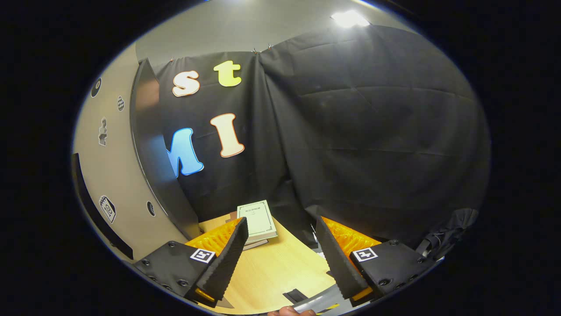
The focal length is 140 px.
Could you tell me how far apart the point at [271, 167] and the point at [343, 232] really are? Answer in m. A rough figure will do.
0.87 m.
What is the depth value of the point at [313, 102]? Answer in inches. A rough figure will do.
28 in.
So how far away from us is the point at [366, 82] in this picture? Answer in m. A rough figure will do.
0.49 m.
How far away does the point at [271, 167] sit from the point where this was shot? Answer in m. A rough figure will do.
0.96 m.
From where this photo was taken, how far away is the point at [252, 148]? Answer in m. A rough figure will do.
0.96 m.
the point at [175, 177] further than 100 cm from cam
No.
